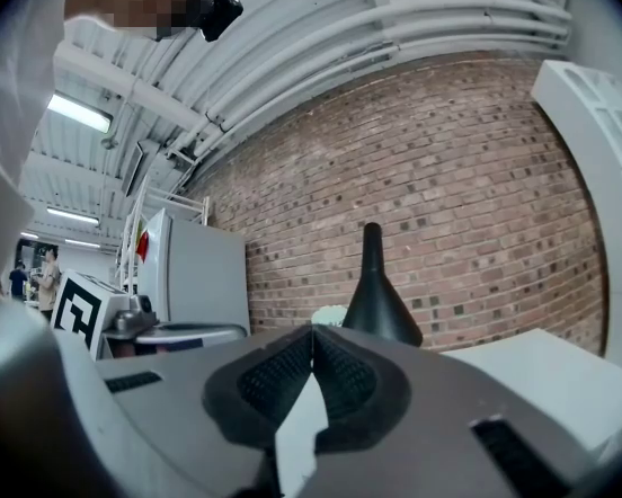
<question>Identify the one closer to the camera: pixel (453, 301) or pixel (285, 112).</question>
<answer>Pixel (453, 301), I think.</answer>
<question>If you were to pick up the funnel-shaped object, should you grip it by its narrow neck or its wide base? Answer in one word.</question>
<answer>Neck</answer>
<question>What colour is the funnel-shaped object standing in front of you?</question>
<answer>Black</answer>
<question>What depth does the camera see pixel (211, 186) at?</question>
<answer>Depth: 61.6 inches.</answer>
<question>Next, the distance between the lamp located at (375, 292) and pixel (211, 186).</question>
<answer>About 73.9 inches apart.</answer>
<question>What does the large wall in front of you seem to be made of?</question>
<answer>Brick</answer>
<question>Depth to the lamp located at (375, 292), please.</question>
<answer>That's 10.5 inches.</answer>
